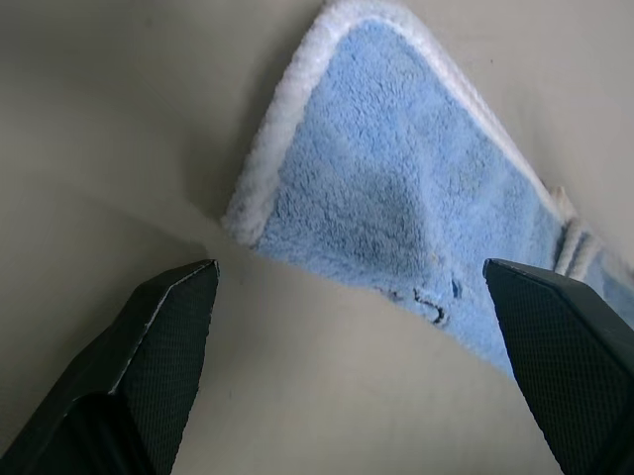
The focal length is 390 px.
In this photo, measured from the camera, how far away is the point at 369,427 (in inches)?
5.64

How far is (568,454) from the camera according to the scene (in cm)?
6.8

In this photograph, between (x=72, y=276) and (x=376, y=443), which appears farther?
(x=376, y=443)

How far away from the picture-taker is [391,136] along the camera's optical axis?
0.122 metres

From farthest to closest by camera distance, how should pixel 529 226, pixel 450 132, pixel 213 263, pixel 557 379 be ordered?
pixel 529 226
pixel 450 132
pixel 213 263
pixel 557 379

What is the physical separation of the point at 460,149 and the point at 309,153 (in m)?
0.074

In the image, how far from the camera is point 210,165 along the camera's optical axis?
100 mm

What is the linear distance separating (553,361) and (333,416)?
0.081 metres

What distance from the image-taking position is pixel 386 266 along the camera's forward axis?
0.402 feet

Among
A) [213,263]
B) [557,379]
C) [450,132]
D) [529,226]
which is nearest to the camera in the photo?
[557,379]

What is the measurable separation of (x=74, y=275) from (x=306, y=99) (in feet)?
0.227

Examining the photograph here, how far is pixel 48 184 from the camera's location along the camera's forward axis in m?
0.082

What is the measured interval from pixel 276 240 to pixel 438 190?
0.070 m

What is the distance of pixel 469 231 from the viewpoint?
15.3 centimetres

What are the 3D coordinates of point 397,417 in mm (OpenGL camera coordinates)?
(32, -71, -153)

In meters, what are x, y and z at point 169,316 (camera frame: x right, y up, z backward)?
(-0.027, -0.014, -0.071)

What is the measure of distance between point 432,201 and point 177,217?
0.280 feet

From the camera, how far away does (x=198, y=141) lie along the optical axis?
9.8 cm

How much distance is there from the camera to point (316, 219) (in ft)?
0.341

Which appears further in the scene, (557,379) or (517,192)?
(517,192)

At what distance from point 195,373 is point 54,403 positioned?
32 millimetres

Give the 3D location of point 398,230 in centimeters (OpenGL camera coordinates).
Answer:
(2.6, 0.3, -12.5)

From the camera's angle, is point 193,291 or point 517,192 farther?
point 517,192
